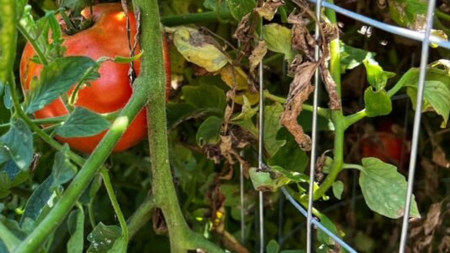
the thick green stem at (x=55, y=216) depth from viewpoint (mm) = 556
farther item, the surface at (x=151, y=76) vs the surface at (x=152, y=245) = surface at (x=152, y=245)
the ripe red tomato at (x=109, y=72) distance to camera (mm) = 734
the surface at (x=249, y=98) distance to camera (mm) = 774
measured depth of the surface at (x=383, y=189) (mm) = 695
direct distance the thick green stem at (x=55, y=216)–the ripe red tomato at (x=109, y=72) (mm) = 194
